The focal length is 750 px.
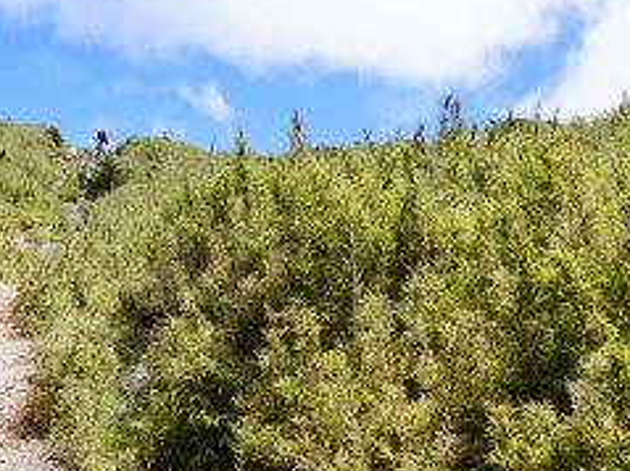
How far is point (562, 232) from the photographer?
11.6 meters

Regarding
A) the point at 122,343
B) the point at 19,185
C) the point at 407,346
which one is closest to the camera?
the point at 407,346

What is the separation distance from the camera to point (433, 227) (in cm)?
1435

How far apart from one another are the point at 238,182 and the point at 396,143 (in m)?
4.03

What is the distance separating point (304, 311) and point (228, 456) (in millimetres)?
3210

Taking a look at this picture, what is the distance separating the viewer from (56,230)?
3160 cm

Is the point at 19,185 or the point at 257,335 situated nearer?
the point at 257,335

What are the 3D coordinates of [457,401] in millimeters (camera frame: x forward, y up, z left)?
(10923, -2120, -1722)

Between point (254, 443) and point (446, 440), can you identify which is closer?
point (446, 440)

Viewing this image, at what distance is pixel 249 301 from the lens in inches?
626

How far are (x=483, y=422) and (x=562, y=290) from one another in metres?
1.95

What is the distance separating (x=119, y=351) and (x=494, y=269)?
10.5 m

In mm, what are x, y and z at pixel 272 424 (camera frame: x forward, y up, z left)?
(13597, -3227, 837)

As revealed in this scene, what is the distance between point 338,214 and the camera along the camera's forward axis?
50.4ft

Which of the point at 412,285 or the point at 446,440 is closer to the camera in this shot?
the point at 446,440

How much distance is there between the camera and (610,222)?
11.4 metres

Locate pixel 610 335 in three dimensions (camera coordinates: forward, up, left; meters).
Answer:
(9.44, -1.03, -3.08)

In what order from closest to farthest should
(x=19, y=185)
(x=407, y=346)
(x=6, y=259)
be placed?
(x=407, y=346), (x=6, y=259), (x=19, y=185)

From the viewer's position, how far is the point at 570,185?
13.0 meters

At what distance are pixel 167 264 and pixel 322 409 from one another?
907cm

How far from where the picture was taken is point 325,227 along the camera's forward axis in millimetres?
15353

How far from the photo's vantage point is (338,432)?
1133 centimetres

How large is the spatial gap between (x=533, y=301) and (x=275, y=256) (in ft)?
19.7
